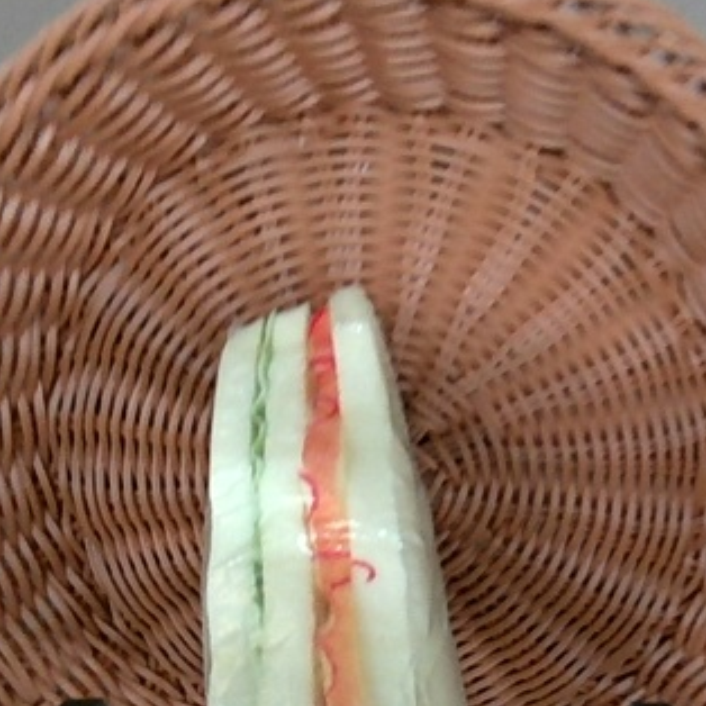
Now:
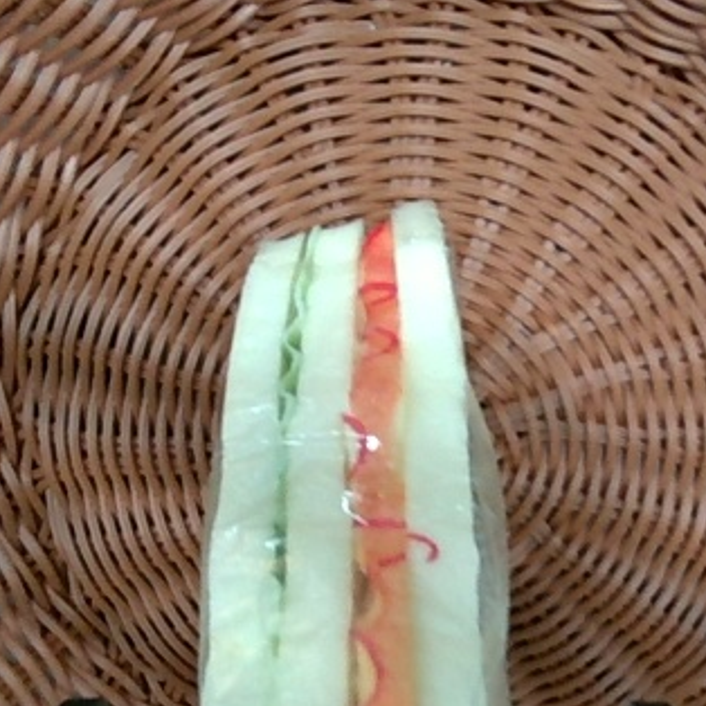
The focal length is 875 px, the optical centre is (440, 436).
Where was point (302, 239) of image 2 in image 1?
[262, 324]
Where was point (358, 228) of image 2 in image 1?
[305, 311]
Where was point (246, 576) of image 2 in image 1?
[233, 604]
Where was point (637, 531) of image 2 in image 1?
[563, 529]
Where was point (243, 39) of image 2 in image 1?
[200, 162]
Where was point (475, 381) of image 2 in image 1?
[413, 424]
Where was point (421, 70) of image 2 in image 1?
[345, 174]
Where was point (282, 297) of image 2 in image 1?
[249, 376]
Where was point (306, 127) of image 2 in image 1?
[258, 229]
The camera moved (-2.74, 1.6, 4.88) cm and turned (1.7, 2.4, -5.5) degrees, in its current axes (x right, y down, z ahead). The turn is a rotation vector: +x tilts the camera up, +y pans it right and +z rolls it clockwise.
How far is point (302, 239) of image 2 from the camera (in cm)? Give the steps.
In image 1: (262, 324)
Lens distortion: small
Without the rotation = (262, 324) rotated by (-1.7, -2.4, 5.5) degrees = (235, 331)
Parallax in y = 331 - 239 = 92 px
Pixels from centre = 331 - 436 = -105 px
Depth = (focal length · move down - pixels from centre · move ahead) / parallax = (875 · 1.6 - (-105) · 4.88) / 92 = (1400 - (-512.4)) / 92 = 1912.4 / 92 = 20.8 cm
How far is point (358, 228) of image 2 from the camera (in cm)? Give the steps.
In image 1: (305, 311)
Lens distortion: small
Without the rotation = (305, 311) rotated by (-1.7, -2.4, 5.5) degrees = (279, 322)
Parallax in y = 322 - 228 = 94 px
Pixels from centre = 322 - 436 = -114 px
Depth = (focal length · move down - pixels from centre · move ahead) / parallax = (875 · 1.6 - (-114) · 4.88) / 94 = (1400 - (-556.32)) / 94 = 1956.32 / 94 = 20.8 cm
